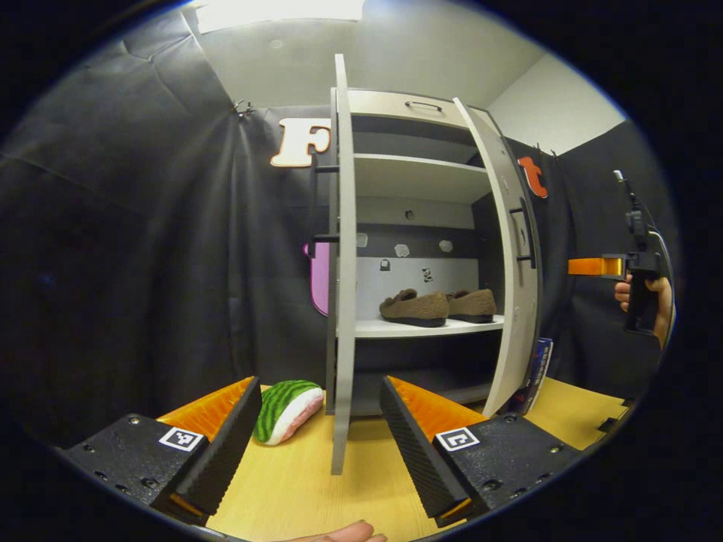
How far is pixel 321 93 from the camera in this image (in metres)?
0.833

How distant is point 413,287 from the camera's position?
2.543ft

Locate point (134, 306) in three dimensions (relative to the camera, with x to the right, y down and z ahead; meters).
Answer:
(-0.514, 0.093, 0.362)

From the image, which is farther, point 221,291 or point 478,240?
point 478,240

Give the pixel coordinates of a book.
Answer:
(537,365)

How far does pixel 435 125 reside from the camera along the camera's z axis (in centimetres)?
55.4

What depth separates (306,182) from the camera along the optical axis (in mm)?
811

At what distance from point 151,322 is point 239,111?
1.088 m

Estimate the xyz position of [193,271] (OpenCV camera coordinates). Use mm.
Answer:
(-491, -1, 586)

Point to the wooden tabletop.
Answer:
[307,489]

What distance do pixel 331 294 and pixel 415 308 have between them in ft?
0.675

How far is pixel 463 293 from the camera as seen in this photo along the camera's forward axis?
606 mm

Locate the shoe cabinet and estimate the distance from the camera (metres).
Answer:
(413,169), 0.582 metres

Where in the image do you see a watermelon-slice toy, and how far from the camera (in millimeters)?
(287, 410), 445 millimeters

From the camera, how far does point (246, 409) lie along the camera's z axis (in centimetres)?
9.9

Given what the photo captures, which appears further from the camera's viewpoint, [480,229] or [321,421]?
[480,229]

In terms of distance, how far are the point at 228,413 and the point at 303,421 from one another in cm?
51.7

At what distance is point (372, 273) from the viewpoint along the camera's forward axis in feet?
2.514

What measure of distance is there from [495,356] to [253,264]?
87.6 centimetres

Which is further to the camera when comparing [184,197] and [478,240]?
[478,240]

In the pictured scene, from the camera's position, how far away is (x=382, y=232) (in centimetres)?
77.6
